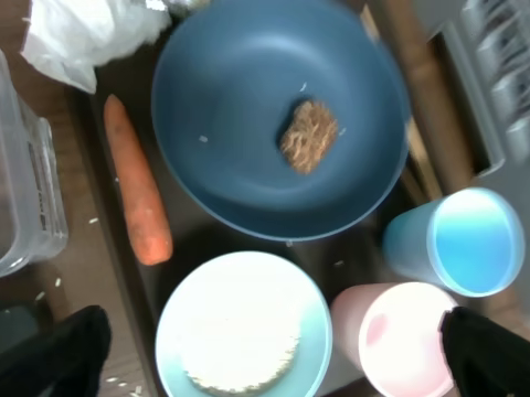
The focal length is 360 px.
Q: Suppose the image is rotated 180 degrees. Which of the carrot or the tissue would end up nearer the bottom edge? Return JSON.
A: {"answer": "the tissue"}
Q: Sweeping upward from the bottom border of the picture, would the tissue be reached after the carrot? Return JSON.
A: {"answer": "yes"}
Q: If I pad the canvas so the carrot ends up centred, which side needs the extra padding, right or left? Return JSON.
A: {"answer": "left"}
